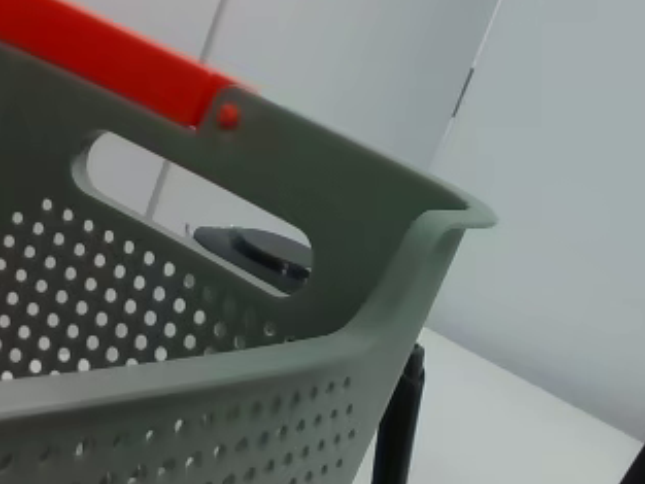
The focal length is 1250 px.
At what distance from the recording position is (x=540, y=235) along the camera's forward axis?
1024 mm

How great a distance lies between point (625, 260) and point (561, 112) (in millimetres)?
131

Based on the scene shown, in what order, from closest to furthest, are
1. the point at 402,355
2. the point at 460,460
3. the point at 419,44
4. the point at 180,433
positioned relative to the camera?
the point at 180,433
the point at 402,355
the point at 460,460
the point at 419,44

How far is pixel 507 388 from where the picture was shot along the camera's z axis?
95.4 cm

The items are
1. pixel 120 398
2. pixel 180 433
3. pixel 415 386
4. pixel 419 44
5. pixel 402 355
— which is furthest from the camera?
pixel 419 44

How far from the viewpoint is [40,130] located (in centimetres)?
49.8

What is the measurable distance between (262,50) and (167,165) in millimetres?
100

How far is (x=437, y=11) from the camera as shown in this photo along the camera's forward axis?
93.9 centimetres

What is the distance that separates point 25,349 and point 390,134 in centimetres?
49.3

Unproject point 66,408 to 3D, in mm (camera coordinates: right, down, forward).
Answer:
(-46, 30, 231)

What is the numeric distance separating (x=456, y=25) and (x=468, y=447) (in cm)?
35.5

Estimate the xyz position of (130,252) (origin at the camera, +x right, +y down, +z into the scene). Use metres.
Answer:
(-0.073, 0.004, 0.484)

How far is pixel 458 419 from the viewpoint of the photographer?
33.00 inches

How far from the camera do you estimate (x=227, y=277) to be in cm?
46.6

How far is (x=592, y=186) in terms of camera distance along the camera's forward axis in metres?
1.00

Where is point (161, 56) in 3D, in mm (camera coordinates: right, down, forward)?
(-60, -70, 480)

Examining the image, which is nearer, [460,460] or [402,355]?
[402,355]

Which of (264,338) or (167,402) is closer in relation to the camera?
(167,402)

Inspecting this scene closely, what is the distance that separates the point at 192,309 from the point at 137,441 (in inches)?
8.15

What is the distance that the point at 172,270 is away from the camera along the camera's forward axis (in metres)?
0.48

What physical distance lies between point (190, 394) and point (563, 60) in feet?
2.61

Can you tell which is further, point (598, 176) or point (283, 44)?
point (598, 176)

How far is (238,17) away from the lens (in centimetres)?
71.5
